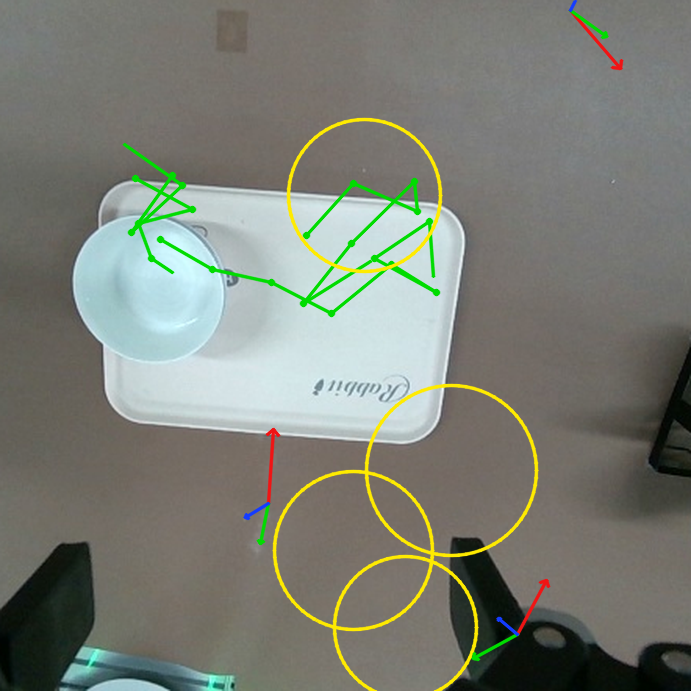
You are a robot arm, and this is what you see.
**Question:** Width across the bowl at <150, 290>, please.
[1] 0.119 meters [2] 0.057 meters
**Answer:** [1] 0.119 meters

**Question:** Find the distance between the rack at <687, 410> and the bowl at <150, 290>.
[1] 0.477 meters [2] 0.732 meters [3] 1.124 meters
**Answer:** [1] 0.477 meters

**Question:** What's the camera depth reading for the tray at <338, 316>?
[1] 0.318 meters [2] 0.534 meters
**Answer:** [2] 0.534 meters

